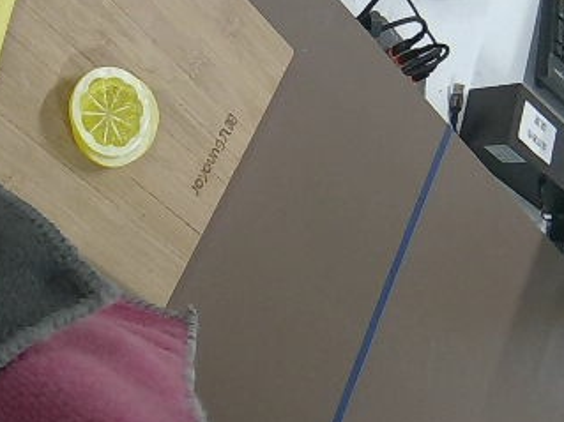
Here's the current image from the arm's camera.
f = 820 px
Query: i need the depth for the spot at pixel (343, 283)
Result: About 0.721 meters from the camera.
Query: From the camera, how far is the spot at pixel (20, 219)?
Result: Its depth is about 0.235 meters.
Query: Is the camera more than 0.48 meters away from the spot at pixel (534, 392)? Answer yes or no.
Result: Yes
